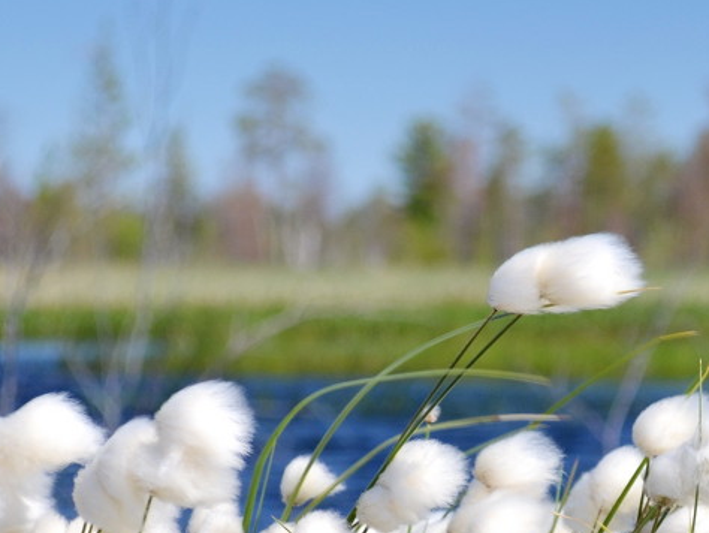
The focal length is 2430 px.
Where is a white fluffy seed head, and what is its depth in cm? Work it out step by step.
Location: (566, 276)
Edge pixels: (488, 289), (642, 264)
Span in the image = sqrt((642 - 488)^2 + (289 - 264)^2) = 156 px
Real span ≈ 4.3 cm
Depth = focal length * real span / span in the image = 2430 * 4.3 / 156 = 67.0 cm
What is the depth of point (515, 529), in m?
0.67
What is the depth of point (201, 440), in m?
0.66
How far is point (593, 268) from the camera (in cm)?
66.7
